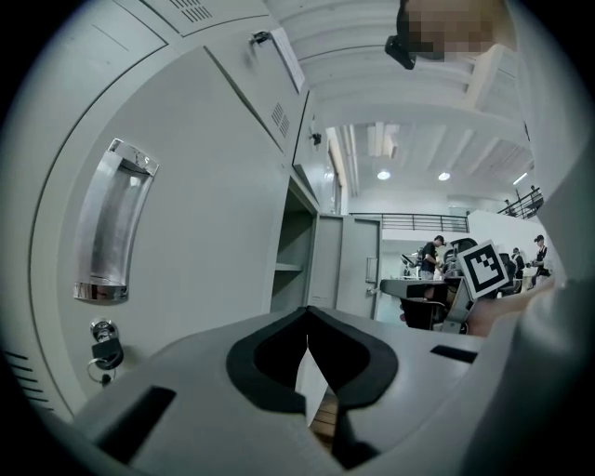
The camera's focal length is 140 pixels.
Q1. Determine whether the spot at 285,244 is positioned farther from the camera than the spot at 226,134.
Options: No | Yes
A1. Yes

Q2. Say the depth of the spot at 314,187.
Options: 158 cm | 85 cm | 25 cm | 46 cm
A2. 46 cm

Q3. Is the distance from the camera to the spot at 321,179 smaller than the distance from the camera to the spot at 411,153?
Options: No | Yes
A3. Yes

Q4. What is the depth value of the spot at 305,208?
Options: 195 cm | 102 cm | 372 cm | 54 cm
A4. 54 cm

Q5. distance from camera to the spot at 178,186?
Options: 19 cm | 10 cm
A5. 10 cm

